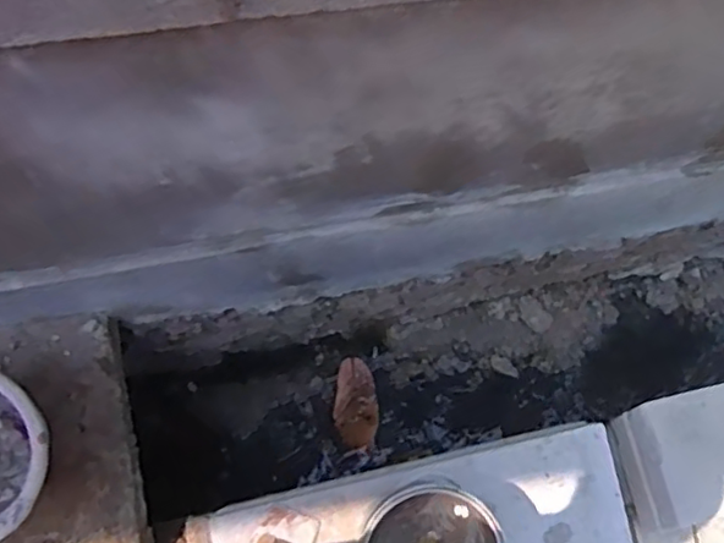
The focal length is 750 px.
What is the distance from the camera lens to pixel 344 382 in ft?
5.28

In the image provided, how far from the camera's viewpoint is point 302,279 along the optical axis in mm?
1228

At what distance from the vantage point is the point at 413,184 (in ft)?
3.37

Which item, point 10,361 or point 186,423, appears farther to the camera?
point 186,423

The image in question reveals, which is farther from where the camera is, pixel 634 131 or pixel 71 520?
pixel 71 520

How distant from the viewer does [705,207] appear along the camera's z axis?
1.22m

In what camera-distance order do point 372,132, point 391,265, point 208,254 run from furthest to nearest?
point 391,265, point 208,254, point 372,132

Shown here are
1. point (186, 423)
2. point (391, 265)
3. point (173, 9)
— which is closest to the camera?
point (173, 9)

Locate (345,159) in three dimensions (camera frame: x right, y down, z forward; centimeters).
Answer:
(-1.7, -13.7, 93.9)

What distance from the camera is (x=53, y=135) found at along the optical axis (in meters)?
0.80

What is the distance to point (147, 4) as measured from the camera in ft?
2.08

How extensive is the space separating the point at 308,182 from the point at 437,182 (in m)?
0.18

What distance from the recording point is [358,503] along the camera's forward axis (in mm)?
1057

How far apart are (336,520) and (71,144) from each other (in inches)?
23.00

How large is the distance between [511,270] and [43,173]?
2.580ft

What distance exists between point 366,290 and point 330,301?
0.213 feet

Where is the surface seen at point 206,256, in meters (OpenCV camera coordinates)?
(-0.211, -0.021, 1.102)

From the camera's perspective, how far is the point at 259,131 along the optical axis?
853 mm

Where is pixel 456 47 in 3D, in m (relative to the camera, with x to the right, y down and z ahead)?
(0.095, -0.222, 0.744)

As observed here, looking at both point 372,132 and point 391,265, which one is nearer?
point 372,132

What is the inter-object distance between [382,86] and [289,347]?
919 mm

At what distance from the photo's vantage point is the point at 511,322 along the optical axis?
163.9 cm

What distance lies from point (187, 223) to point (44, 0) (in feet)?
1.42
